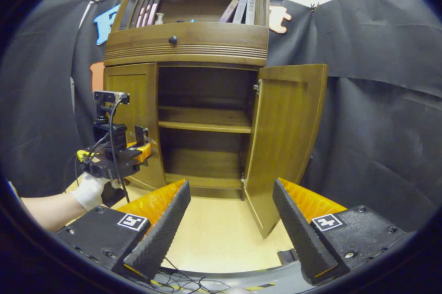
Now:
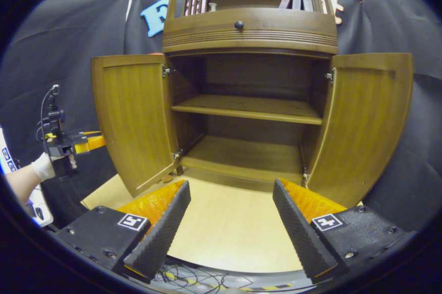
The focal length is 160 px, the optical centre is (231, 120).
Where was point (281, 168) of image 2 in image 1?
[222, 175]
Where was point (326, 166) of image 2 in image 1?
[258, 171]
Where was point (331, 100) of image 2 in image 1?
[257, 110]
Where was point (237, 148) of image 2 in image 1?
[178, 156]
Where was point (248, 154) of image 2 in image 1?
[188, 162]
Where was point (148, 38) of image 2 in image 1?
[96, 46]
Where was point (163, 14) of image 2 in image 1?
[113, 22]
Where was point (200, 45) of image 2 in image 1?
[137, 60]
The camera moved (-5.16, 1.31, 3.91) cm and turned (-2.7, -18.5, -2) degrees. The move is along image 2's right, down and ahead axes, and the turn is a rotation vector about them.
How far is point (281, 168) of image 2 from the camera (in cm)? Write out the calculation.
Same point in image 1: (222, 175)
Lens distortion: too large to triangulate
Depth ≈ 64.3 cm
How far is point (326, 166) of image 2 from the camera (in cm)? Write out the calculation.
Same point in image 1: (258, 171)
Lens distortion: too large to triangulate
Depth ≈ 38.8 cm
